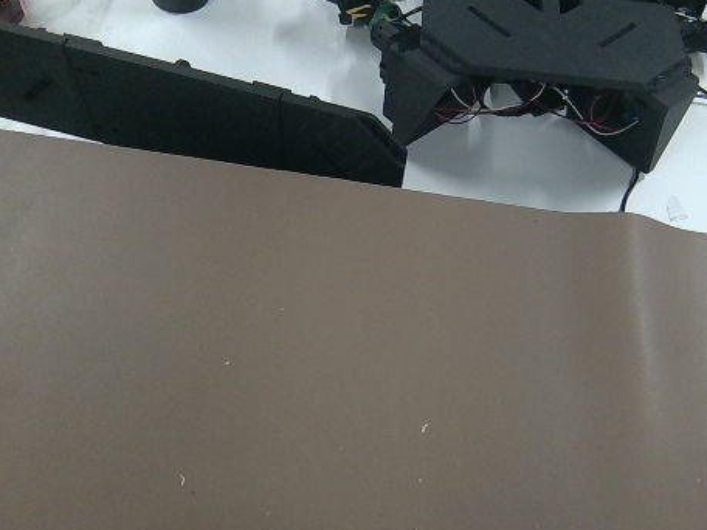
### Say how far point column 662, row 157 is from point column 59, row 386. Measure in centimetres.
about 62.7 centimetres

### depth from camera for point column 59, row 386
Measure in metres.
about 0.497 metres

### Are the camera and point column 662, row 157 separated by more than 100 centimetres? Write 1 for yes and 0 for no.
0

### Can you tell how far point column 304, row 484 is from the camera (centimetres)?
about 46.8 centimetres

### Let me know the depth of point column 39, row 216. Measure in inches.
about 22.4 inches

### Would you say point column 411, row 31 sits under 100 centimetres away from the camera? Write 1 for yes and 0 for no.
1

